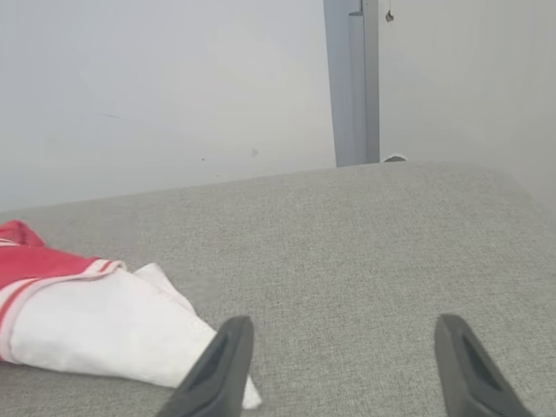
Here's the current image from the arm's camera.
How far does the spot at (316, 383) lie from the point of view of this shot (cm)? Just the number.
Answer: 20.8
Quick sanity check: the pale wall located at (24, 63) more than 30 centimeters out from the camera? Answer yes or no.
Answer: yes
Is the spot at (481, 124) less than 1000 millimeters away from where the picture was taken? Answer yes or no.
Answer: yes
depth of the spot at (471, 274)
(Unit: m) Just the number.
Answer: 0.260
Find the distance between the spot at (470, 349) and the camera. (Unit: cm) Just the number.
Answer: 8.3
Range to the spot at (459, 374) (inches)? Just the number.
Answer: 3.1
